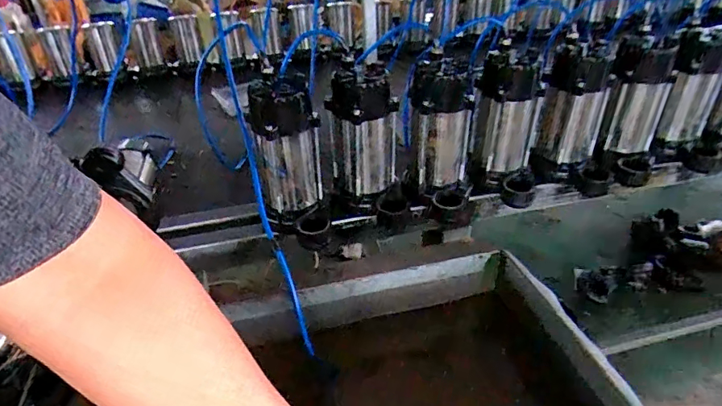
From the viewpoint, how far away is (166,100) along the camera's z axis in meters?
1.465

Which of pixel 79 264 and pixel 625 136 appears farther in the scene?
pixel 625 136

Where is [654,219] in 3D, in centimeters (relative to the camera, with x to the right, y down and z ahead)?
(128.0, 7.2, 200.4)

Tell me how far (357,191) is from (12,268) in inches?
22.25

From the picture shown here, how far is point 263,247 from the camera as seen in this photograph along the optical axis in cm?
72.9

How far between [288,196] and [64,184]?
1.559 ft

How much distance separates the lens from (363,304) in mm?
692

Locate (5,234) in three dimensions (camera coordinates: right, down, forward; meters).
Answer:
(-0.180, 0.016, 0.233)

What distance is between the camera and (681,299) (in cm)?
172.7

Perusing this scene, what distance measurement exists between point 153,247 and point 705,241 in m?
2.175

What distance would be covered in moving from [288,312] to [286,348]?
1.90 inches

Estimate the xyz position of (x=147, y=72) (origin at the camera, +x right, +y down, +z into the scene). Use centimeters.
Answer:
(-67.3, -40.9, 144.7)

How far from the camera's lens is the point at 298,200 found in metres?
0.766

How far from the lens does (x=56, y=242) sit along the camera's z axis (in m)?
0.256

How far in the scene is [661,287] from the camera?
179.1 centimetres

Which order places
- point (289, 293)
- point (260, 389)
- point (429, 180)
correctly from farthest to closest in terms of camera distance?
1. point (429, 180)
2. point (289, 293)
3. point (260, 389)

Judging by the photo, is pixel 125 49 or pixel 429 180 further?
pixel 125 49

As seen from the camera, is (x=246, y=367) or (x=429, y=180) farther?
(x=429, y=180)

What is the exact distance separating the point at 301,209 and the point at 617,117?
0.613 m

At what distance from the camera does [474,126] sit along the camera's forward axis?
880 millimetres

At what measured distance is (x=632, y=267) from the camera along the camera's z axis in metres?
1.741

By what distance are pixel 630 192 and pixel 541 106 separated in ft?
4.943

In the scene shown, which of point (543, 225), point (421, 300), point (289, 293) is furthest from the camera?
point (543, 225)
